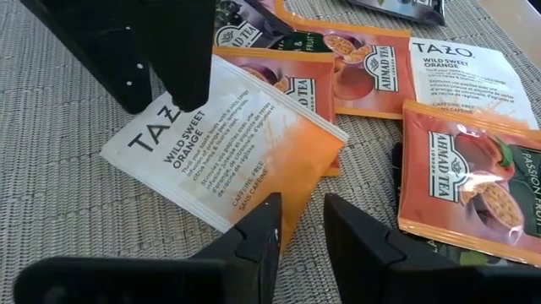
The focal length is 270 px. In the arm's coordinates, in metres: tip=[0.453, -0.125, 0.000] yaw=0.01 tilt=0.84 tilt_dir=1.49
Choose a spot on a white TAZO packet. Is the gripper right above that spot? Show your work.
White TAZO packet: pixel (224, 156)
Spot straight below the gripper: (298, 202)
Error right in the image: about -0.031 m
Error up in the image: about 0.016 m
Image right, in the arm's axes = (cos(yaw), sin(yaw)) = (cos(0.01), sin(0.01)) = (1.000, 0.010)
Image up, in the arm's axes = (-sin(yaw), cos(yaw)) = (-0.010, 1.000)
Move = error right * image right + error up * image up = -0.031 * (1.000, 0.010) + 0.016 * (-0.010, 1.000) = (-0.031, 0.016) m
Goal = tip + move = (0.453, -0.125) + (-0.031, 0.016) = (0.422, -0.109) m
Distance to move = sqrt((-0.031)^2 + 0.016^2) = 0.035 m
Lined up (within 0.02 m)? 0.035 >= 0.02, so no
